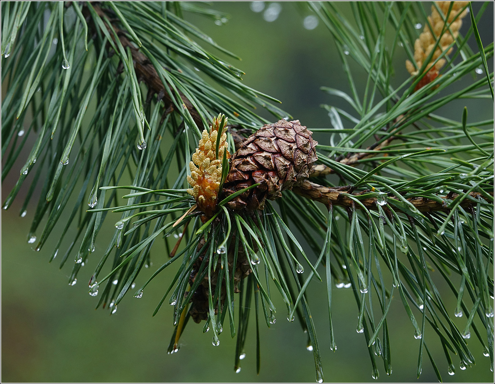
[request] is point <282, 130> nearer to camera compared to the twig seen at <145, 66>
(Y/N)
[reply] Y.
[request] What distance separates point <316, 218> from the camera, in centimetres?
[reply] 23.4 cm.
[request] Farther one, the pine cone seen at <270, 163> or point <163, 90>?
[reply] Point <163, 90>.
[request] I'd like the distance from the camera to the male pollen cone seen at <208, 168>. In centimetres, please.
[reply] 17.2 cm.
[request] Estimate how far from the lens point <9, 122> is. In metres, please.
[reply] 0.240 m.
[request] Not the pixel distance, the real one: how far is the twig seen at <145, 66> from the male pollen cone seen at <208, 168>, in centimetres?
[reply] 8.1 cm.
